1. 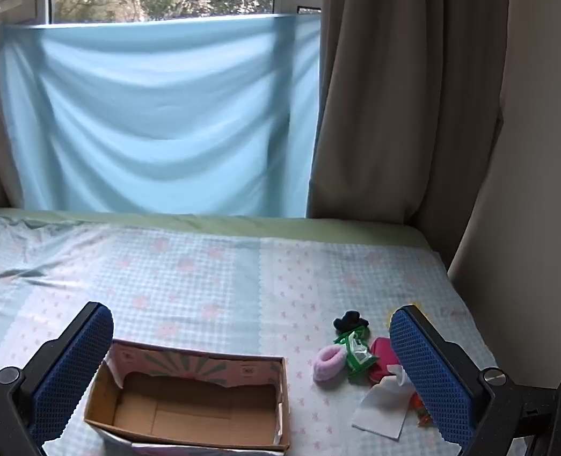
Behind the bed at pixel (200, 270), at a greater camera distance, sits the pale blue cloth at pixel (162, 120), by 24 cm.
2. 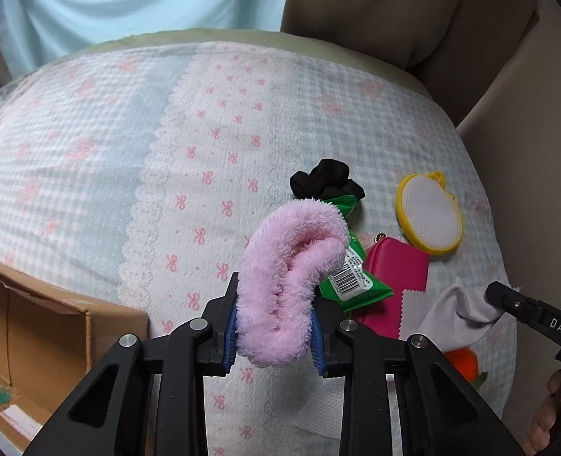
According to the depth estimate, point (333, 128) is 29 cm from the camera.
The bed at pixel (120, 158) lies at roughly 23 cm from the camera.
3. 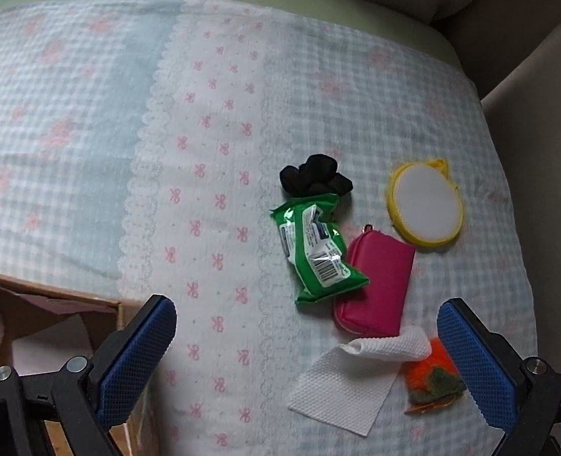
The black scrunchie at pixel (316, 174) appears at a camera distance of 30 cm.
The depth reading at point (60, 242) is 27 cm.
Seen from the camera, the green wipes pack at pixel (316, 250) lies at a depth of 27 cm.
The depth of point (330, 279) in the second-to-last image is 17 cm.
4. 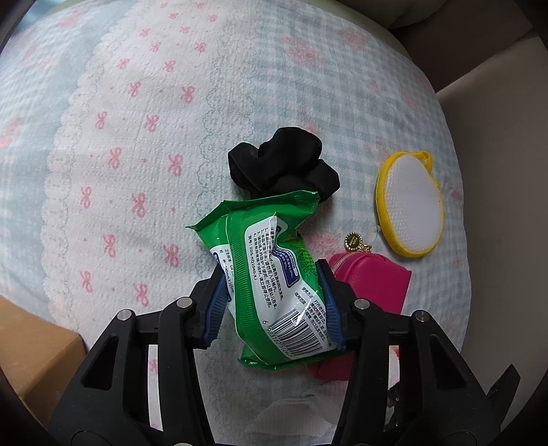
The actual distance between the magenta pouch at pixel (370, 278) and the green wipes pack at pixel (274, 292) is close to 7 cm.
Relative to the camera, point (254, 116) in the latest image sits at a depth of 15 cm.
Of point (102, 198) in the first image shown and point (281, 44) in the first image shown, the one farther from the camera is point (102, 198) in the first image shown.
